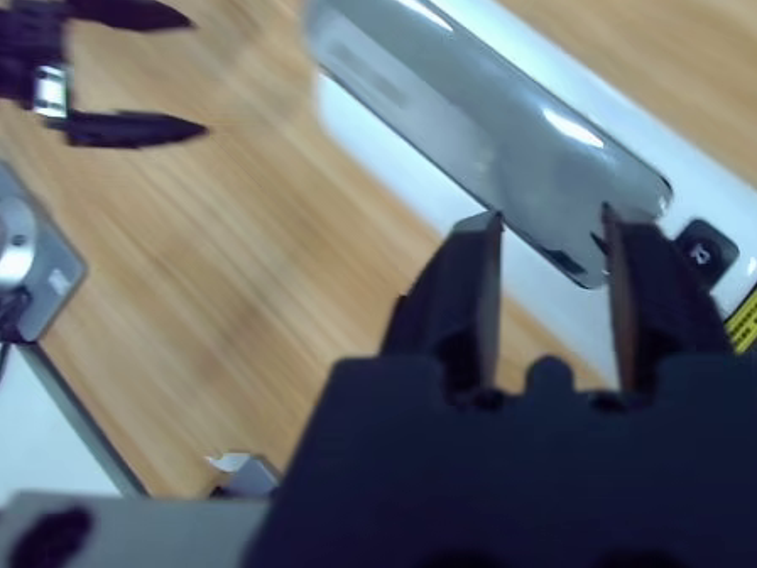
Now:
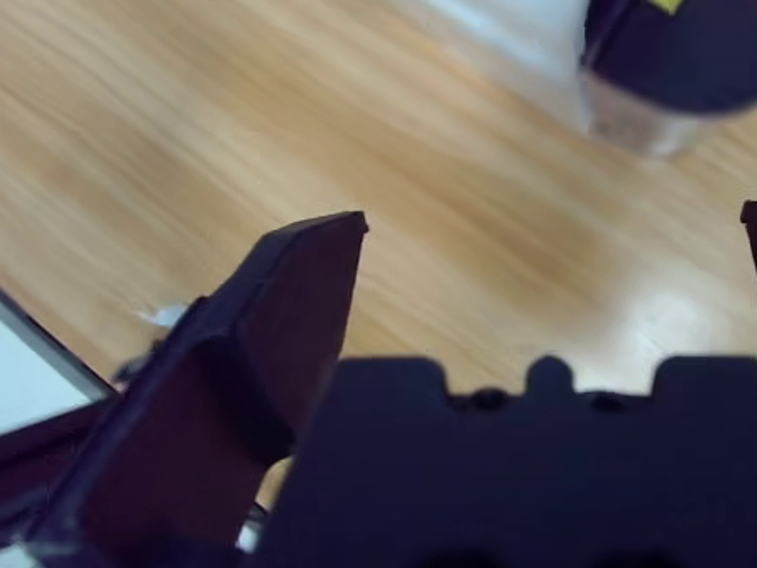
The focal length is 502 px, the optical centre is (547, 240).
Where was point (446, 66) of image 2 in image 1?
hidden
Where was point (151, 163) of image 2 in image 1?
[245, 321]
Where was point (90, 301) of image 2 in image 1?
[164, 435]
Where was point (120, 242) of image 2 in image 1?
[203, 387]
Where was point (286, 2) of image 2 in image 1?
[387, 205]
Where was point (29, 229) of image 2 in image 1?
[123, 358]
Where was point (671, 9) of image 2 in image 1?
hidden
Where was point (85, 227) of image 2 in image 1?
[174, 367]
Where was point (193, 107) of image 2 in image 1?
[291, 279]
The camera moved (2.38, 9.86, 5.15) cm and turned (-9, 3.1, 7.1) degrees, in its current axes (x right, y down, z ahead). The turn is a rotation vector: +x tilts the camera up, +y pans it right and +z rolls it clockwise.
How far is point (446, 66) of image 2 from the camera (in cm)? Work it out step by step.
Match in image 1: hidden, so can't triangulate
Depth ≈ 36.2 cm
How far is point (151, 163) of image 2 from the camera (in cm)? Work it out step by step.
Match in image 1: (245, 321)
Lens distortion: small
Corrected for the turn = (245, 321) rotated by (9, -3.1, -7.1) degrees = (221, 282)
Shift in y = 282 - 163 = 119 px
Pixels from centre = 282 - 240 = 42 px
Depth = (focal length · move down - pixels from centre · move ahead) / shift = (502 · 9.86 - 42 · 5.15) / 119 = (4949.72 - 216.3) / 119 = 4733.42 / 119 = 39.8 cm
